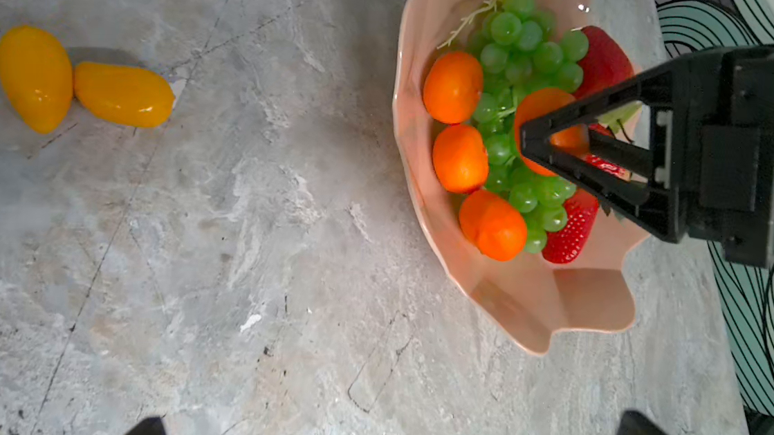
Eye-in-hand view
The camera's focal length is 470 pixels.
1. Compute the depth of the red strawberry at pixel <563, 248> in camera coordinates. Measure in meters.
0.310
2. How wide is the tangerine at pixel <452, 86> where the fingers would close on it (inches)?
1.4
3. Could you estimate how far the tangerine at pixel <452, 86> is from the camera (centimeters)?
27.7
